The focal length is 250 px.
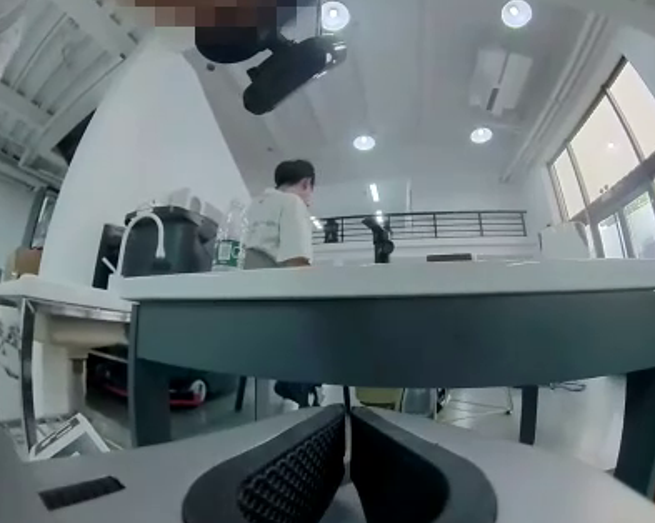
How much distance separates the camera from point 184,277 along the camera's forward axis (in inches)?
10.77

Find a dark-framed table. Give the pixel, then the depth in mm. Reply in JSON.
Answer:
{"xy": [397, 323], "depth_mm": 201}

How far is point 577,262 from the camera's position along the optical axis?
0.165 meters

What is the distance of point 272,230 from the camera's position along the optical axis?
1000 mm

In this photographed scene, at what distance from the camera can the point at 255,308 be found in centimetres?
24.2

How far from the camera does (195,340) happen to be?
25.7 cm

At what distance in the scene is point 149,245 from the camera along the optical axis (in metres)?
1.224

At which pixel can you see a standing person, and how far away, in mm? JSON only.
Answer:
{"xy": [280, 229], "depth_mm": 993}

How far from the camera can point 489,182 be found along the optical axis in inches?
228.44

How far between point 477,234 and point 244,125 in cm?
618.4

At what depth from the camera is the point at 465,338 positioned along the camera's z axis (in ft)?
0.595

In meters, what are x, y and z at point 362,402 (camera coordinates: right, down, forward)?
(0.052, 0.216, 0.350)

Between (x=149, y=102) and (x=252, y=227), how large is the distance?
8.272 ft

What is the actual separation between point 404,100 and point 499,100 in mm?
1967

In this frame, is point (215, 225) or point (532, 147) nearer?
point (215, 225)

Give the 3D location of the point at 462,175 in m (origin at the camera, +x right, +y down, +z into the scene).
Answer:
(3.558, -2.355, 6.050)

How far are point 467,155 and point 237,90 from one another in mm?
5593

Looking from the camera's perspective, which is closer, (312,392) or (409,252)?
(312,392)

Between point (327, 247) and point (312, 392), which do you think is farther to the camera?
point (327, 247)
